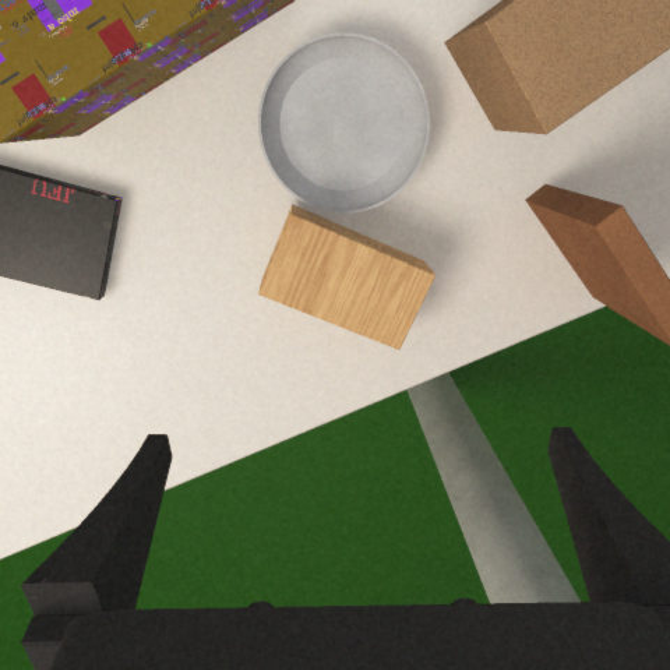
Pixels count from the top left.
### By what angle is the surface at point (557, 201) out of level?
~90°

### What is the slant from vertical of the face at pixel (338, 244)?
~89°

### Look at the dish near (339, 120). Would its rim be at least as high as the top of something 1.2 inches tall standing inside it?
No

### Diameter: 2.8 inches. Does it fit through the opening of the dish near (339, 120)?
Yes

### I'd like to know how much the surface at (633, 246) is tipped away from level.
~0°

